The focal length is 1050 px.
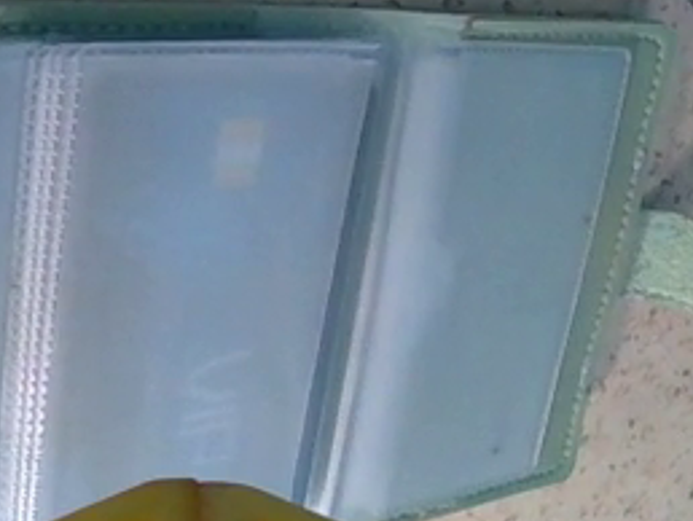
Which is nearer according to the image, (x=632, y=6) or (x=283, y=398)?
(x=283, y=398)

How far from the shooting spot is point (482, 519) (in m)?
0.251

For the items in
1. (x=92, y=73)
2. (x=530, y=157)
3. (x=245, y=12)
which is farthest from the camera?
(x=530, y=157)

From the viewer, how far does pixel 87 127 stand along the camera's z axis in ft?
0.438

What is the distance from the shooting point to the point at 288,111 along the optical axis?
15.6 cm

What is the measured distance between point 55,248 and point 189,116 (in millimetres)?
26

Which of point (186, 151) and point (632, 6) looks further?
point (632, 6)

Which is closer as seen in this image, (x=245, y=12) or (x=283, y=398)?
(x=245, y=12)

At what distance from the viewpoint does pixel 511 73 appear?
0.632ft

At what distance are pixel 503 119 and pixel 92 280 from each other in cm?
8.6

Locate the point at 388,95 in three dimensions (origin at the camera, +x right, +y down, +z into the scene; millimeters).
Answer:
(7, -27, 173)

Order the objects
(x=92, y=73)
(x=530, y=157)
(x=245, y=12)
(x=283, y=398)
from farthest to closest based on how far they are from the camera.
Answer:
(x=530, y=157) > (x=283, y=398) > (x=245, y=12) > (x=92, y=73)

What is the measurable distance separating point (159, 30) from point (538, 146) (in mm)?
86

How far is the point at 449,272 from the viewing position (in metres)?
0.202

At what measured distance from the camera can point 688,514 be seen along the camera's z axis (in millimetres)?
314

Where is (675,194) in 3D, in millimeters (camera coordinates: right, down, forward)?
(74, -16, 254)

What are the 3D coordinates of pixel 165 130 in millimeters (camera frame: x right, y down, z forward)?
(-25, -18, 142)

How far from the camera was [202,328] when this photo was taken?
161mm

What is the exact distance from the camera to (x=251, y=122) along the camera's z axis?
152mm

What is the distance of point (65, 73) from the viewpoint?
130 mm

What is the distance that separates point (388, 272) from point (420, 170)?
0.019m

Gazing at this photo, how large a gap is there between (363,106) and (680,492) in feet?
0.611
